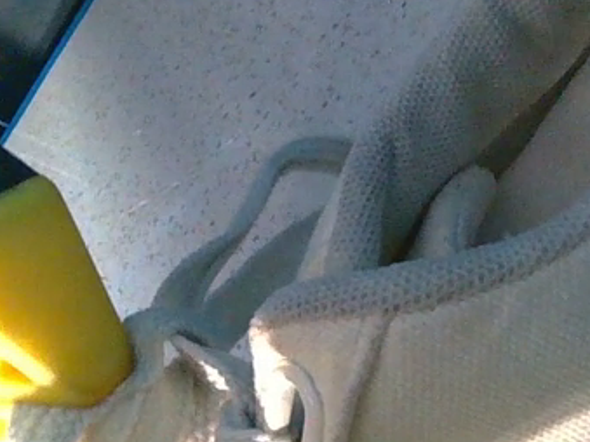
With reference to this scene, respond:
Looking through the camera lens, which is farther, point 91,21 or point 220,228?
point 91,21

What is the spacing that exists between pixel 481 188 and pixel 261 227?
0.152 m

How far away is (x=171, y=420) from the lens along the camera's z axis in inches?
4.50

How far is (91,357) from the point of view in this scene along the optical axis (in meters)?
0.111

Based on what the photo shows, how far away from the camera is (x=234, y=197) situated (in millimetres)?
285

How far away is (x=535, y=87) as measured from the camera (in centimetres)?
12.0

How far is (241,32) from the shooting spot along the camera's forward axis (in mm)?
342

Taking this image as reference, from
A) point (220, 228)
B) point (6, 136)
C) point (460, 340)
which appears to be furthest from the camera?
point (6, 136)

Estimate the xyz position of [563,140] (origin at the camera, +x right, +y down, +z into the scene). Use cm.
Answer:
(4.8, -1.4, 12.2)

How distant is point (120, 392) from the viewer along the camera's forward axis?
0.112 metres

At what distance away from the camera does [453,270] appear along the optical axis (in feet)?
0.270

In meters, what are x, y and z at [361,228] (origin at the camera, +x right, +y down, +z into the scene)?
(0.010, 0.001, 0.101)

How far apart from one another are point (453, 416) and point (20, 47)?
621 mm

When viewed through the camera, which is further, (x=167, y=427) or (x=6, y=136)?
(x=6, y=136)

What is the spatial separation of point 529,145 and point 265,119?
0.177 meters

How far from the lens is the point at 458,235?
10.7cm

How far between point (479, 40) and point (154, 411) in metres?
0.081

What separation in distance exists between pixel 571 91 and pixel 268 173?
0.494 ft

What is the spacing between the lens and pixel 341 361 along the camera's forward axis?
0.282 feet

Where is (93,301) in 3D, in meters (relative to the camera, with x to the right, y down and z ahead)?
(-0.034, 0.014, 0.116)

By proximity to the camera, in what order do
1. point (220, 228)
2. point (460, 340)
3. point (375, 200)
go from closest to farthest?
1. point (460, 340)
2. point (375, 200)
3. point (220, 228)

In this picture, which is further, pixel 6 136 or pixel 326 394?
pixel 6 136
